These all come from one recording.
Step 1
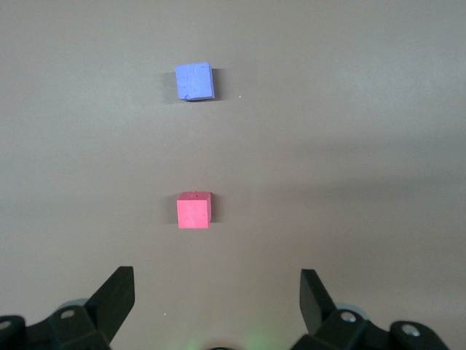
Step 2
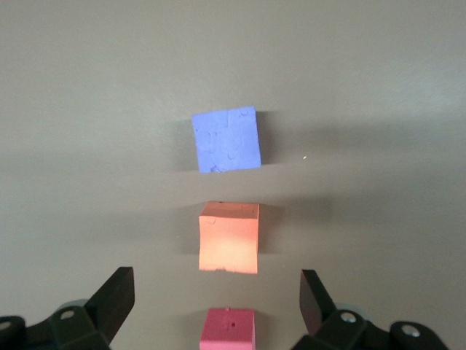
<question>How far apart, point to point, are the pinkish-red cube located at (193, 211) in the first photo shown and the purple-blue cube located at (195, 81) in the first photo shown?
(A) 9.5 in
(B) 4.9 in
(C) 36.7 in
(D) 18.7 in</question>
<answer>(A) 9.5 in</answer>
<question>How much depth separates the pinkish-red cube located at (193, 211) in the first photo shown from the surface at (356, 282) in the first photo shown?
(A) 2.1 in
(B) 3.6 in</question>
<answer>(B) 3.6 in</answer>
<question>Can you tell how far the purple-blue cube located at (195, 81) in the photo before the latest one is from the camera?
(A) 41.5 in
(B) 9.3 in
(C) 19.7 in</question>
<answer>(C) 19.7 in</answer>
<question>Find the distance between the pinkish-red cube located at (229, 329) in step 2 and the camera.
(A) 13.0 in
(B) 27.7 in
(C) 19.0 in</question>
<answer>(A) 13.0 in</answer>
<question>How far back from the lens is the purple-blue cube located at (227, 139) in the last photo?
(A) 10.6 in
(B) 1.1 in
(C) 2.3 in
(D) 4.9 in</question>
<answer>(A) 10.6 in</answer>
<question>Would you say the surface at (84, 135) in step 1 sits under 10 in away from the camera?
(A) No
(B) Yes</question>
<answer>(A) No</answer>
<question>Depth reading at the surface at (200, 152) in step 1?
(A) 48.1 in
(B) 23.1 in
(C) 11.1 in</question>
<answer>(B) 23.1 in</answer>
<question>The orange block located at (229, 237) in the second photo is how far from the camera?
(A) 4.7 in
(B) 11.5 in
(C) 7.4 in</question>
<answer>(B) 11.5 in</answer>
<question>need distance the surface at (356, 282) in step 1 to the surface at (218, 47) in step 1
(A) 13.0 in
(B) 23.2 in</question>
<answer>(B) 23.2 in</answer>
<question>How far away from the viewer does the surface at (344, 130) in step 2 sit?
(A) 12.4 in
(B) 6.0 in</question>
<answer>(A) 12.4 in</answer>
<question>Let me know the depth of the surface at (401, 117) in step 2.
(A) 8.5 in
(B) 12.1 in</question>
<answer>(B) 12.1 in</answer>
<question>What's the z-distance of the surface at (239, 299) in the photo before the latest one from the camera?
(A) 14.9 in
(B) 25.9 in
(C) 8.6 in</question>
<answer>(B) 25.9 in</answer>
